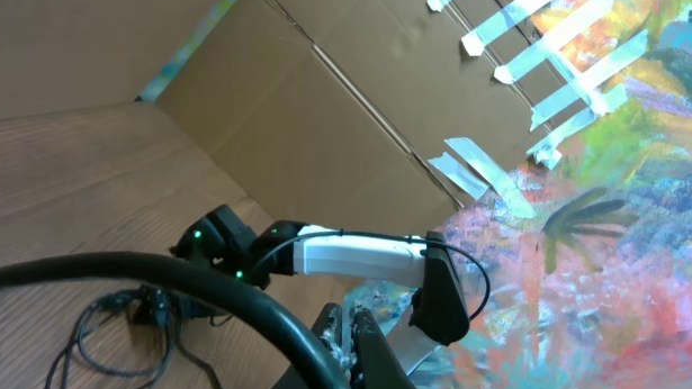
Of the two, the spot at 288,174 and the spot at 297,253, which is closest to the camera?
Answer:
the spot at 297,253
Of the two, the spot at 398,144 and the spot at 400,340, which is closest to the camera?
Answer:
the spot at 400,340
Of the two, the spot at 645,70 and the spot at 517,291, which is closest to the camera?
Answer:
the spot at 645,70
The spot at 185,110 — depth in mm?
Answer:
1041 mm
